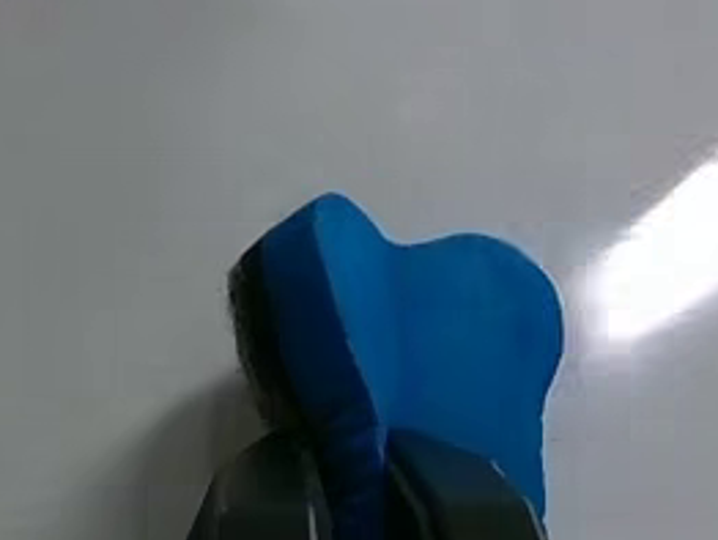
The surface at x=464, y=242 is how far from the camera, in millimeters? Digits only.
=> 117
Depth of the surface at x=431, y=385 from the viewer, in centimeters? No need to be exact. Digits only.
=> 11
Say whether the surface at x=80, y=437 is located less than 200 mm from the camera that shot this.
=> yes
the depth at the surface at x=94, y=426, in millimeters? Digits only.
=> 115
